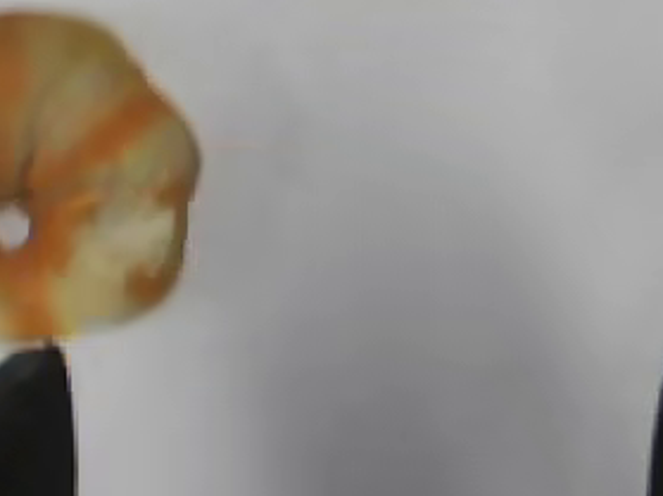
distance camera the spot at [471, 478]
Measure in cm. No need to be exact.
about 37 cm
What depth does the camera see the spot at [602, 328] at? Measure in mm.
about 370 mm
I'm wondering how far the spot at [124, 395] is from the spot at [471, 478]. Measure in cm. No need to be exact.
about 11 cm
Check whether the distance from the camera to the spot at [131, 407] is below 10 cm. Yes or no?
no
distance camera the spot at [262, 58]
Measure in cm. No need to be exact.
about 36 cm
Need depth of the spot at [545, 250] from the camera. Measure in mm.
about 369 mm
